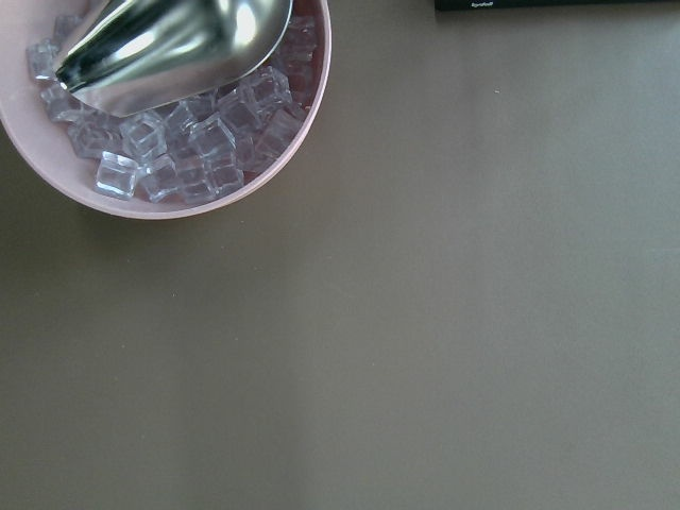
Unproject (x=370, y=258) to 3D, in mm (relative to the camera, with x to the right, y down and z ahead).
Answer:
(22, 4, 367)

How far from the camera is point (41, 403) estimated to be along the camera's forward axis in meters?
0.372

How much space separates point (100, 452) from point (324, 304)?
20.2cm

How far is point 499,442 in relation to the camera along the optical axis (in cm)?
35.9

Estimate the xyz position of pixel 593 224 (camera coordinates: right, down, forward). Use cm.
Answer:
(18.6, -2.1, 36.2)

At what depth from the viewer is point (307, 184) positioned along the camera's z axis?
0.370m

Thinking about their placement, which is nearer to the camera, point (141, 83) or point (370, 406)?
point (141, 83)

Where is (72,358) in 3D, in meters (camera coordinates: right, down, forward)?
(-0.204, 0.080, 0.372)

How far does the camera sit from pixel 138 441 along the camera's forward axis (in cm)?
36.8

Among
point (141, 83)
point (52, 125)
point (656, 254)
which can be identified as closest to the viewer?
point (141, 83)

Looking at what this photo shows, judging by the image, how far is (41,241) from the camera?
0.376 m

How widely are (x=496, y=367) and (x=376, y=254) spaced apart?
0.121 meters

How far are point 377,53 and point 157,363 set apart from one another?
28.7 cm

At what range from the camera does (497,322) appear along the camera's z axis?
362 millimetres

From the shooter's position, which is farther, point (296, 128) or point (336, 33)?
point (336, 33)

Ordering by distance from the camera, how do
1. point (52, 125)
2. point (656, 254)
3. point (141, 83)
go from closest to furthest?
point (141, 83) → point (52, 125) → point (656, 254)

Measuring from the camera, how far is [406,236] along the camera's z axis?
14.42 inches

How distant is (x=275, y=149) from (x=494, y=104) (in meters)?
0.174

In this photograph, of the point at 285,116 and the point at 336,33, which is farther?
the point at 336,33

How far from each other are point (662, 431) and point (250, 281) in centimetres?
32.1

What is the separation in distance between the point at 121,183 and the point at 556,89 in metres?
0.314

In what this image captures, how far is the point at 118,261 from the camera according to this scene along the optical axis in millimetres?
373

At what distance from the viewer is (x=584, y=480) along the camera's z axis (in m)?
0.356
